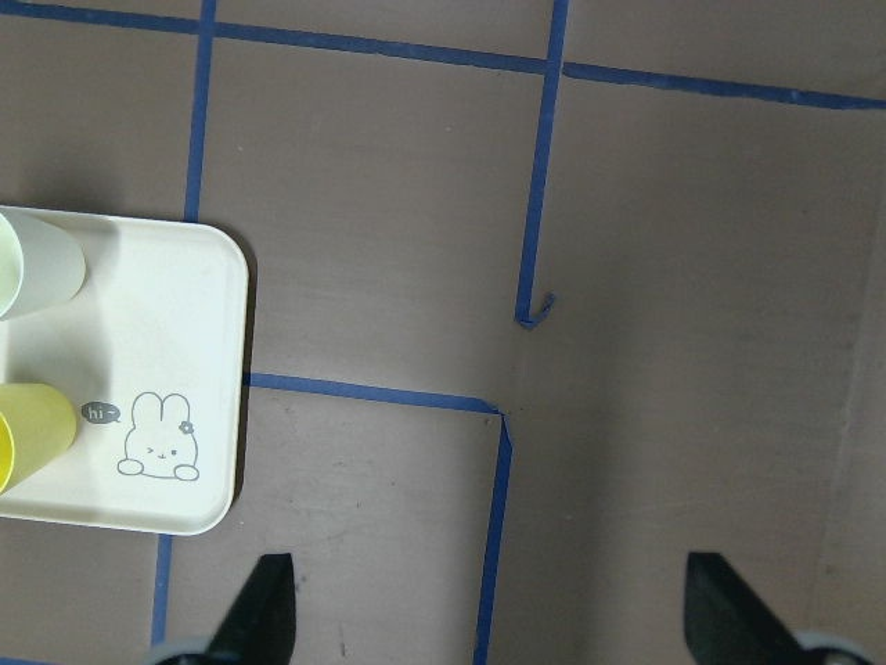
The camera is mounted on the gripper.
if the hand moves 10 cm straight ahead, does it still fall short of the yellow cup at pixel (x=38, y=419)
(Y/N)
Y
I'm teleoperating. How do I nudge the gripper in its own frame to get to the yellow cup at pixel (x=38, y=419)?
Move 28.0 cm to the left, 2.6 cm down and 25.3 cm forward.
